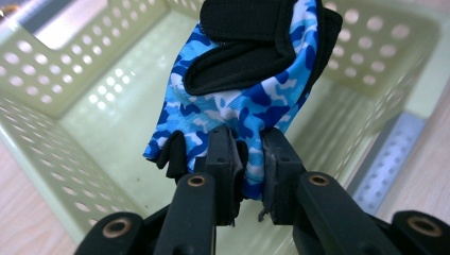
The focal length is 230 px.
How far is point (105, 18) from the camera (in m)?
0.25
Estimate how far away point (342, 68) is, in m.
0.19
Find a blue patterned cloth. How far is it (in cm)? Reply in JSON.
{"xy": [257, 108], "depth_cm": 8.7}
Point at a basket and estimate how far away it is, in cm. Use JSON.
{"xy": [82, 95], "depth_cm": 26.2}
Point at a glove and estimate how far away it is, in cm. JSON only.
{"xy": [252, 60], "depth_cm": 9.2}
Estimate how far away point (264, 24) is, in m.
0.09
